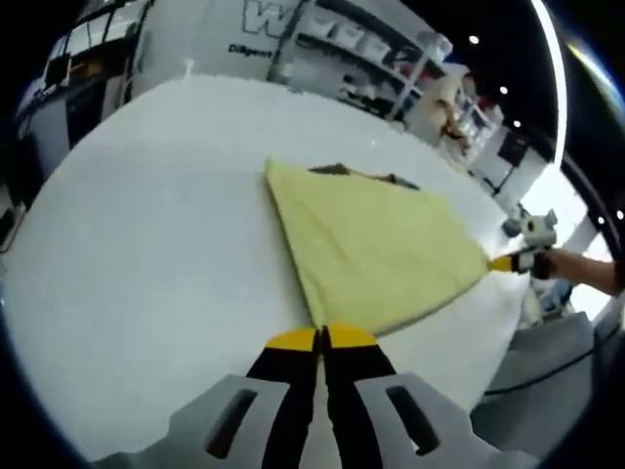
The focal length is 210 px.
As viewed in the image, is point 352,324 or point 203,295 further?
point 352,324

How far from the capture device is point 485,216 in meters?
0.624

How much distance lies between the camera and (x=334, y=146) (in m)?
0.383

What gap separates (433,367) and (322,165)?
29.0 centimetres

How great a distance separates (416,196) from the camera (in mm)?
329

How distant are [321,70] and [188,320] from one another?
2.015 metres

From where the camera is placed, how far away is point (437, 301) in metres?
0.186

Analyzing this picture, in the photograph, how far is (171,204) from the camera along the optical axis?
5.94 inches

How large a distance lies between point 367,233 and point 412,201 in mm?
147

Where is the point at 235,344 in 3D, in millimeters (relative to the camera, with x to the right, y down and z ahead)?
(-48, 65, 105)

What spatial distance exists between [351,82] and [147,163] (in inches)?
118.60

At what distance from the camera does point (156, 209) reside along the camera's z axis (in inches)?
5.54

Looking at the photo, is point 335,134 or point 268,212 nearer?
point 268,212

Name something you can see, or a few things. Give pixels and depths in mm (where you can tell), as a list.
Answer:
- white counter [137, 244]
- yellow garment [376, 249]: 201 mm

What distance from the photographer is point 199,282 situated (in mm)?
121

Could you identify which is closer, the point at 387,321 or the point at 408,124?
the point at 387,321

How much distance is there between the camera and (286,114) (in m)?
0.433

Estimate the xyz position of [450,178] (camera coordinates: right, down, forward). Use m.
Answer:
(0.579, -0.244, 0.740)
